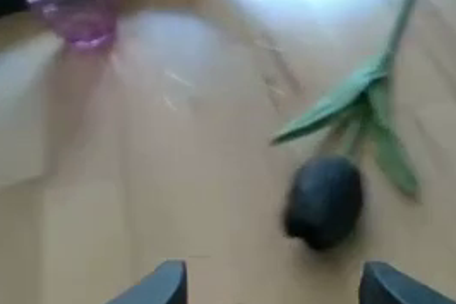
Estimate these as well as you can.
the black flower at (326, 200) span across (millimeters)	34
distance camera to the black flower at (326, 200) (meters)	0.241
